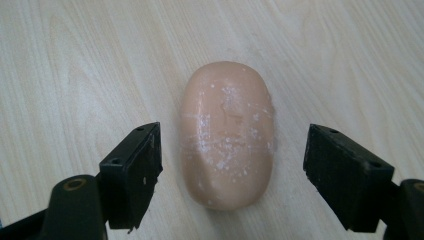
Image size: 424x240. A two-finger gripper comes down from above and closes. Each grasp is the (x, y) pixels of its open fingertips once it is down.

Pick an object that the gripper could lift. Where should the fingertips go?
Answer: [[163, 131], [282, 135]]

